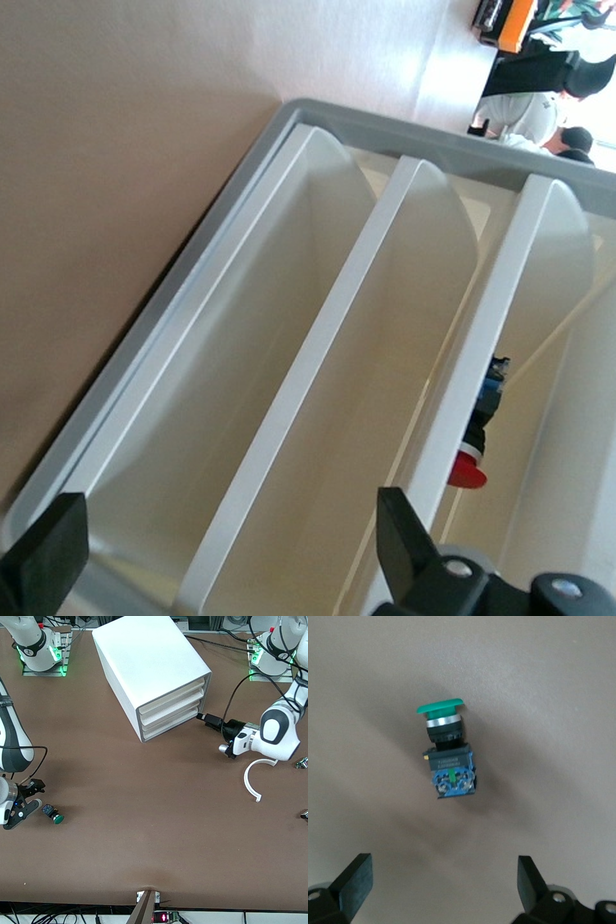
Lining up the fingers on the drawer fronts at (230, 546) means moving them 0.4 cm to the left and 3.2 cm down.
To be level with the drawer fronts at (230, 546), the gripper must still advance 2.8 cm.
